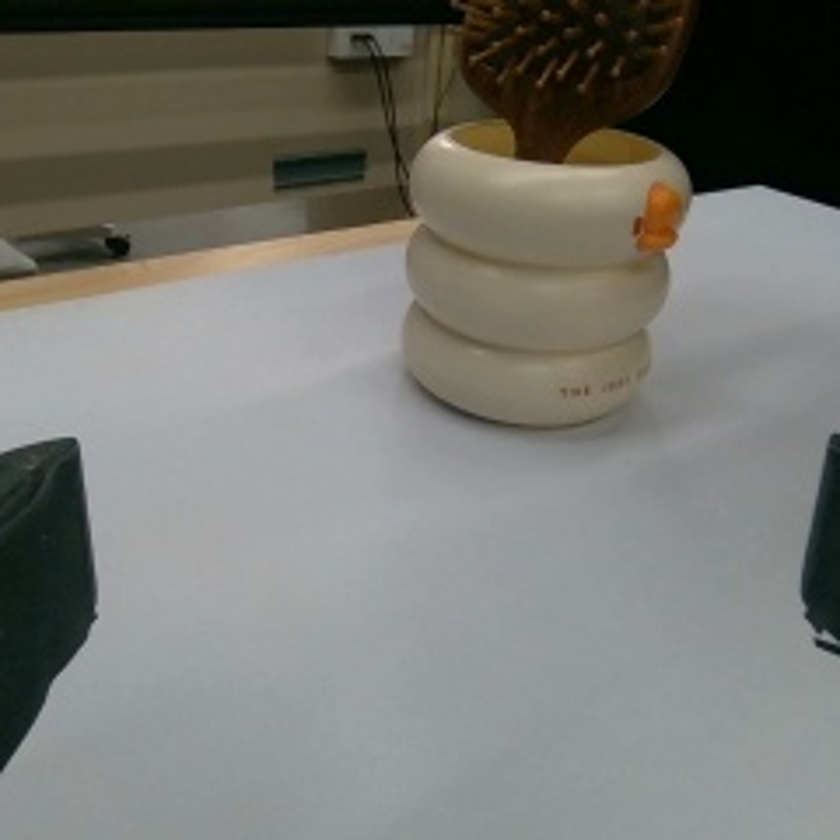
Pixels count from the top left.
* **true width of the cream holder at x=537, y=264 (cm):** 9.5
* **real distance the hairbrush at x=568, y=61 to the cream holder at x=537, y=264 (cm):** 7.0
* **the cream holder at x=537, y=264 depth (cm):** 26.0
